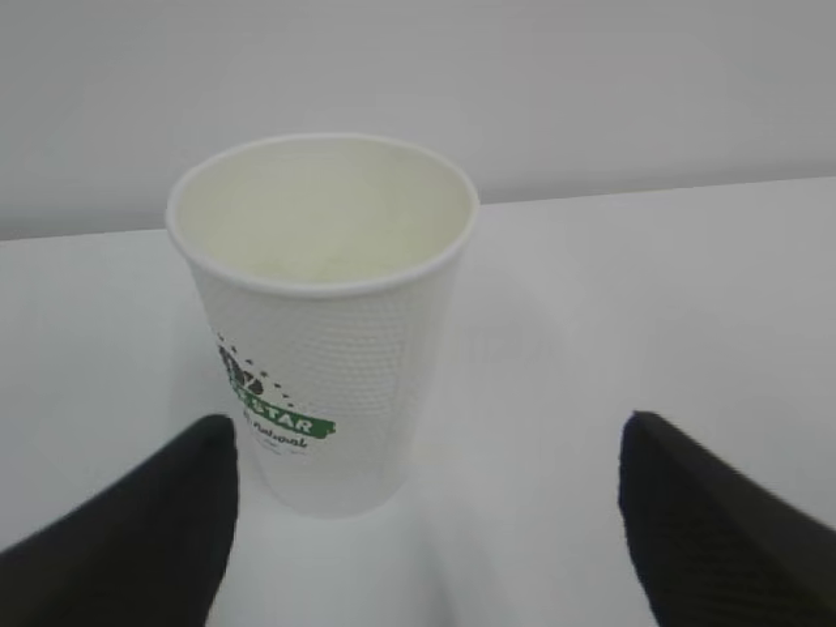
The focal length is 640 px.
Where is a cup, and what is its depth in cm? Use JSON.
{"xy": [327, 338], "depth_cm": 16.2}
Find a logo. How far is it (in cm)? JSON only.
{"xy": [261, 406], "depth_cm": 19.1}
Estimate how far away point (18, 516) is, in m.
0.226
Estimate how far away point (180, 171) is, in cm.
38.4
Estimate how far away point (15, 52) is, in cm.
32.3
